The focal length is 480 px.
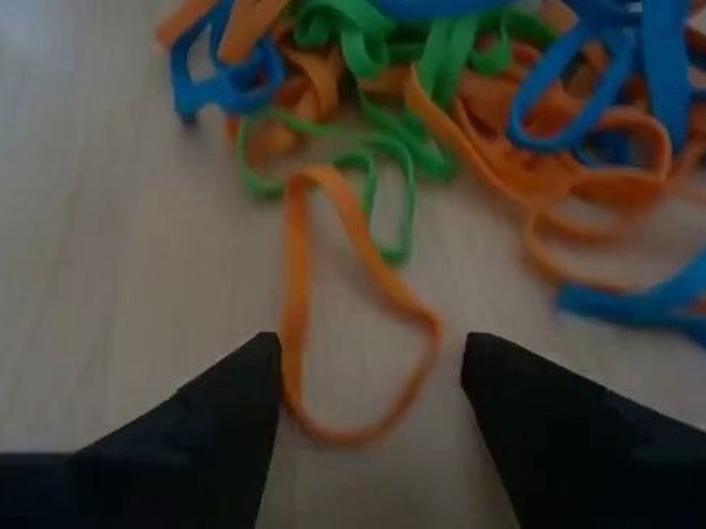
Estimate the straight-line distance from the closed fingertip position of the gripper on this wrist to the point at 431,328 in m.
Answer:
0.013

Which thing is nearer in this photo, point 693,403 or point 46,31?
point 693,403

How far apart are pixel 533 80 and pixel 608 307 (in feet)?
0.202

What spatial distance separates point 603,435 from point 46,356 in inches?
4.54

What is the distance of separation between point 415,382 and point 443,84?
0.079 meters

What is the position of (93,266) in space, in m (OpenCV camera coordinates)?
(-0.068, 0.001, 0.122)

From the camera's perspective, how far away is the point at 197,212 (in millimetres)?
131

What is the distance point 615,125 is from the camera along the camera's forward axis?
0.128 metres

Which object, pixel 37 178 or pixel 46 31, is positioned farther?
pixel 46 31

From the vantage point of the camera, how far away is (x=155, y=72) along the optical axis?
15.9 cm

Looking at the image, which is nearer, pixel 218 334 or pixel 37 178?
pixel 218 334

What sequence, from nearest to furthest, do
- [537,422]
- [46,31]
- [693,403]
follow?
[537,422] → [693,403] → [46,31]

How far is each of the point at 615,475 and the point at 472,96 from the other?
0.101m

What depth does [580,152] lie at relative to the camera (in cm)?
13.0

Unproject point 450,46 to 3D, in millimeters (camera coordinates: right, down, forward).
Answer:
(26, -58, 128)

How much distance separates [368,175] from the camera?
0.131m

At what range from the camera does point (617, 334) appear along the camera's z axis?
0.364 ft

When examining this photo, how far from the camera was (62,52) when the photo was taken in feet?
0.540

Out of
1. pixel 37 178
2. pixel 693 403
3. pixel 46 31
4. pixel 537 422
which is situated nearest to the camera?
pixel 537 422

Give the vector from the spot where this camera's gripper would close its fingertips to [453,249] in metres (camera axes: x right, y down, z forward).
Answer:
(0.019, -0.024, 0.013)

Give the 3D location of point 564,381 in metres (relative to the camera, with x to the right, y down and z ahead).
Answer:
(0.035, 0.019, 0.079)

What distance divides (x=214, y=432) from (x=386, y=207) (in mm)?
81

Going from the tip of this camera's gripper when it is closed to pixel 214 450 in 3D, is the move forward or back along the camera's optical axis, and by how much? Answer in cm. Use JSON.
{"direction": "back", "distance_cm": 4.8}

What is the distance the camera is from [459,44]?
128 mm

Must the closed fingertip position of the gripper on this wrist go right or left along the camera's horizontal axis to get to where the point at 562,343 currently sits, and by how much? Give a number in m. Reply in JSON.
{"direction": "right", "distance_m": 0.042}

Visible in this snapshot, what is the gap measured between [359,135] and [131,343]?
84mm

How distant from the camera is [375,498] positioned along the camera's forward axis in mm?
94
